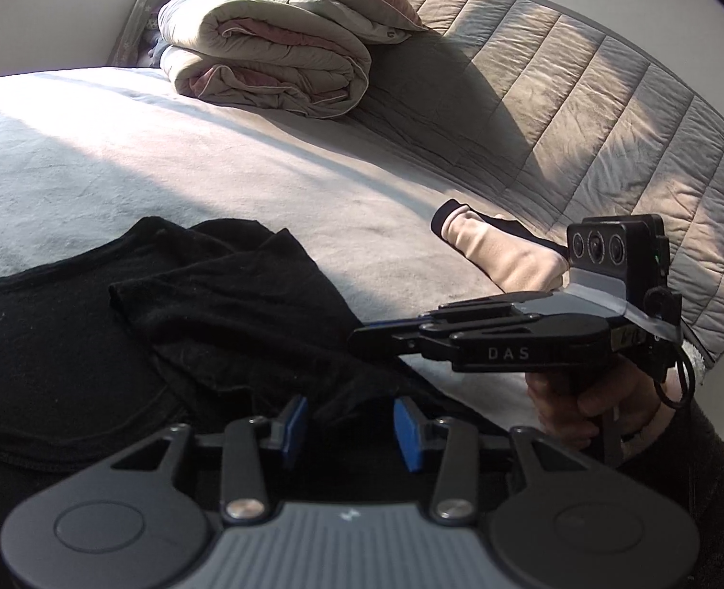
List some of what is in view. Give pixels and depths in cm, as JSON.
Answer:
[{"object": "pale bed sheet", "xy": [211, 165], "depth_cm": 35.5}, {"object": "grey quilted panel", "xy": [594, 117], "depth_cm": 65.4}, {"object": "crumpled black garment", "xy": [187, 308], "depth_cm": 17.0}]

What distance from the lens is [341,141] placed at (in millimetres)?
683

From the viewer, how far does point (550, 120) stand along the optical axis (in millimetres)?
710

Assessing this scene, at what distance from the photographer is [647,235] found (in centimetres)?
15.3

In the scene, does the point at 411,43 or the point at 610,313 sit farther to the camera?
the point at 411,43

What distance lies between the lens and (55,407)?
0.097 meters

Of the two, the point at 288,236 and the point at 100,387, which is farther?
the point at 288,236

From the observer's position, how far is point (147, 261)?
19.4 cm

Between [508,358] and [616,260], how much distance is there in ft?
0.310

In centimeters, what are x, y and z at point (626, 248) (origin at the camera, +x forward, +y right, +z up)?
(15.9, 14.7, 2.8)

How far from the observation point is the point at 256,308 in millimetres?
197

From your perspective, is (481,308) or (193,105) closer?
(481,308)

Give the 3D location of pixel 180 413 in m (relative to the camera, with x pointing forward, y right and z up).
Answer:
(0.131, -0.076, -0.049)

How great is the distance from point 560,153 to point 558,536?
0.875 m

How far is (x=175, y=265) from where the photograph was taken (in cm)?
20.4

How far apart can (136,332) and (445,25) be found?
45.01 inches

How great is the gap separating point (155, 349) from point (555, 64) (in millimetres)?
1028

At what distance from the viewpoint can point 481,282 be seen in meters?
0.402
